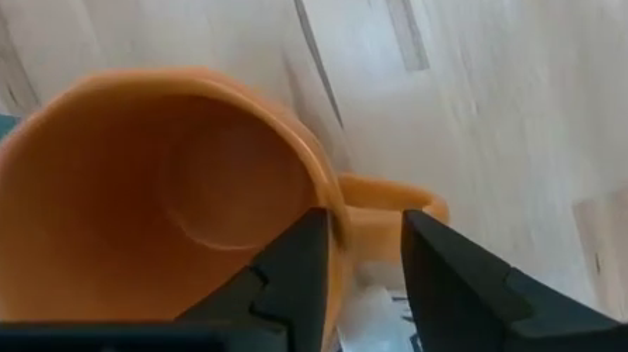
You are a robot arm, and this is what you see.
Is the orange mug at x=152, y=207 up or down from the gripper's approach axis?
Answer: down
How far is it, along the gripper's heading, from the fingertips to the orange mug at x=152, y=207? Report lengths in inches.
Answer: 2.6
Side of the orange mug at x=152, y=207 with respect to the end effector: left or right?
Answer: left
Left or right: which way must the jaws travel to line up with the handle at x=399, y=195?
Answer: right
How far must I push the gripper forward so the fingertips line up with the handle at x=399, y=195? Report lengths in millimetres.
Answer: 38
